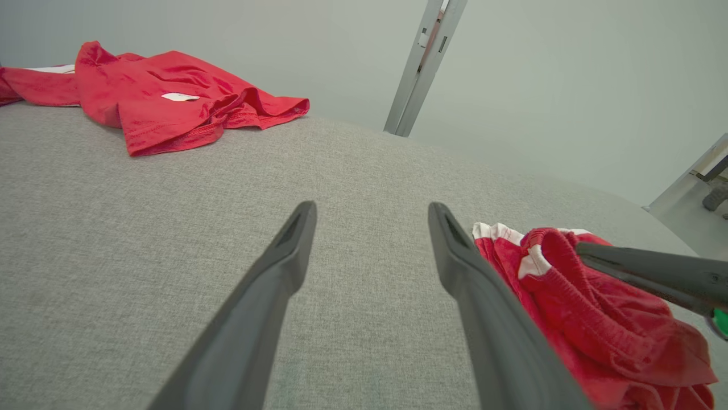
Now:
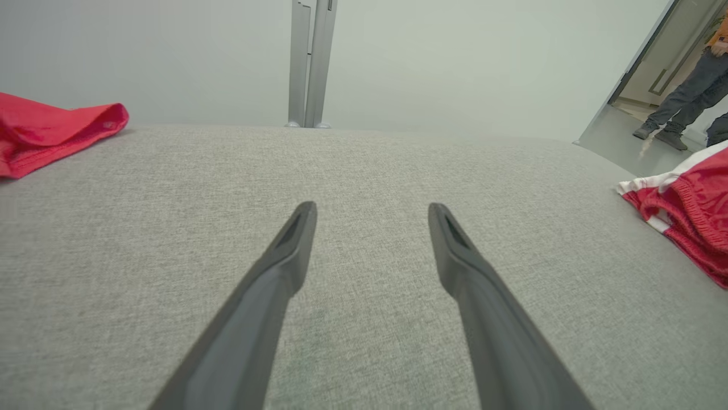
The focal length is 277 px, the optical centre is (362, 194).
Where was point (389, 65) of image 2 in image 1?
[477, 102]
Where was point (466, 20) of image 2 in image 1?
[554, 76]
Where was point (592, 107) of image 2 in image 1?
[670, 178]
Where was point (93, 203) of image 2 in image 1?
[303, 152]
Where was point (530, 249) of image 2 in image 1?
hidden
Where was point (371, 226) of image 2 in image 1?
[452, 206]
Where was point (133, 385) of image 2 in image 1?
[339, 233]
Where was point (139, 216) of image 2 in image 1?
[328, 165]
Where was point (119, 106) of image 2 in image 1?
[307, 100]
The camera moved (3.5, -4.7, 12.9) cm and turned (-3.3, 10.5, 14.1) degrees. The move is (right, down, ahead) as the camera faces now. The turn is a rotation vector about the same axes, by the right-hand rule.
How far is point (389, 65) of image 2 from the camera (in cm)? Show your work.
Match in image 1: (477, 102)
Lens distortion: small
Without the rotation = (477, 102) rotated by (3.3, -10.5, -14.1) degrees = (397, 70)
Shift in x = 397 − 389 = 8 px, too small to triangulate
Depth ≈ 61.5 cm
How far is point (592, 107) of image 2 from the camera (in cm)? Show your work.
Match in image 1: (670, 178)
Lens distortion: too large to triangulate
Depth ≈ 92.3 cm
